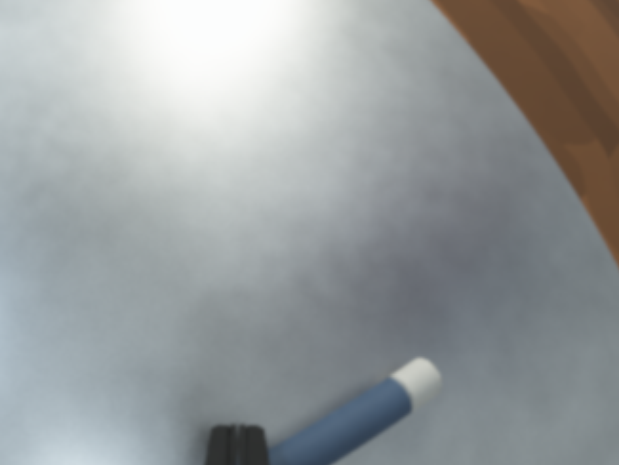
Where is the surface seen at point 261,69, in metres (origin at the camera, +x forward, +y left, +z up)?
(0.186, 0.017, 0.062)

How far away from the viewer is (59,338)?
0.421 ft

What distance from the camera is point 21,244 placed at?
136mm

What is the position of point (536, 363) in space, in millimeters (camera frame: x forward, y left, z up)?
(168, -83, -45)

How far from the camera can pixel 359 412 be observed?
132 mm

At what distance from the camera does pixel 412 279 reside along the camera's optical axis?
0.546 feet

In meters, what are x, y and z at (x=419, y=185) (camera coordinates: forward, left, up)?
(0.183, -0.041, 0.017)

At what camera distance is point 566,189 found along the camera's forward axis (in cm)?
20.7

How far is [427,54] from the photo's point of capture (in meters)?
0.215

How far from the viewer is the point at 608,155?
228 mm

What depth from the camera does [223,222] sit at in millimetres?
156

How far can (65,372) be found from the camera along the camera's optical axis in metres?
0.125

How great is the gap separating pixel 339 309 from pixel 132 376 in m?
0.065
